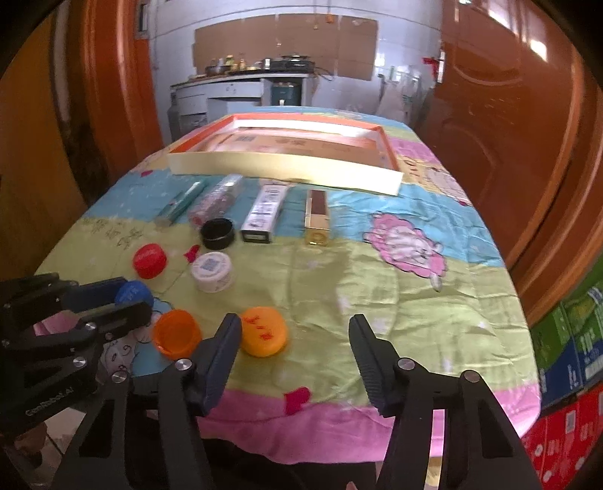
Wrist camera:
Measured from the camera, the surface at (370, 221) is 0.21 meters away.
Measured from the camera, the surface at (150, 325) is 0.13 meters away.
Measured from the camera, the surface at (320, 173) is 0.24 meters away.
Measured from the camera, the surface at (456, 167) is 0.66 meters away.
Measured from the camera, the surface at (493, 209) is 0.46 meters away.
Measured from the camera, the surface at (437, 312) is 0.14 meters away.
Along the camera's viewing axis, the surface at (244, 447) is 0.09 meters out.
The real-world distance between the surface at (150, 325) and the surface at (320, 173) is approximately 0.22 meters.
